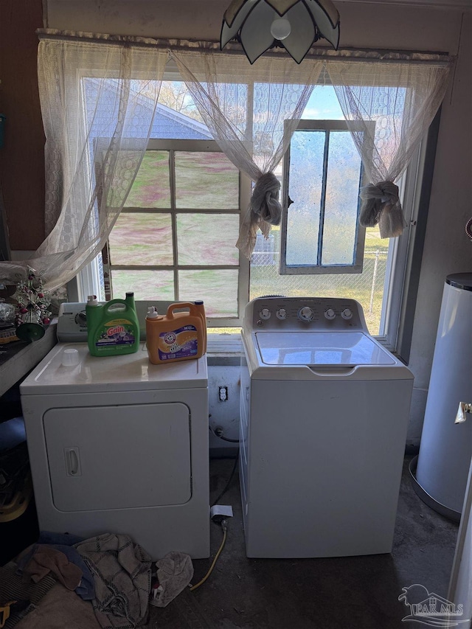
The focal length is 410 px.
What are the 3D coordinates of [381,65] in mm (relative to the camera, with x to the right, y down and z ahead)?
(742, -1265, 2068)

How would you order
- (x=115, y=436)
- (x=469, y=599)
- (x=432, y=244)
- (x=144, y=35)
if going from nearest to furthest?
1. (x=469, y=599)
2. (x=115, y=436)
3. (x=144, y=35)
4. (x=432, y=244)

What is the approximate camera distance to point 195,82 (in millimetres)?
1976

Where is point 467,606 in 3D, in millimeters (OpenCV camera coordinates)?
(617, 776, 1080)

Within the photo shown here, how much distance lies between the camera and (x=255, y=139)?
81.2 inches

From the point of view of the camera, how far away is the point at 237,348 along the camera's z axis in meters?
2.46

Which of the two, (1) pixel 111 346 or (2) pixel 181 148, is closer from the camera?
(1) pixel 111 346

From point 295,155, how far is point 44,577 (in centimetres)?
229

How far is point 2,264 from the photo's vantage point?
200cm

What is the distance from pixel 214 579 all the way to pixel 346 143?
89.7 inches

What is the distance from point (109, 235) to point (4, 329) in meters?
0.77

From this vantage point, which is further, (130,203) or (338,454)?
(130,203)

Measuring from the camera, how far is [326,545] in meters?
1.85

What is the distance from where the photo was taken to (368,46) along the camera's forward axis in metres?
2.07

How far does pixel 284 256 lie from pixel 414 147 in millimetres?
879

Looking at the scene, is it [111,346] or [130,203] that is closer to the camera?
[111,346]

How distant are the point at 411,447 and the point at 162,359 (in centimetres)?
181

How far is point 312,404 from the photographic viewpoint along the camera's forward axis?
1.63 meters

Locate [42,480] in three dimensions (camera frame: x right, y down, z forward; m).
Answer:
(-0.79, 0.67, 1.65)

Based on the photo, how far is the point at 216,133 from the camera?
6.68ft

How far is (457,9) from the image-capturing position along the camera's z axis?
2055 millimetres

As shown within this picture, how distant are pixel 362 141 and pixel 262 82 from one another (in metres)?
0.59

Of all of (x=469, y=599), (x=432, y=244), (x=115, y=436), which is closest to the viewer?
(x=469, y=599)
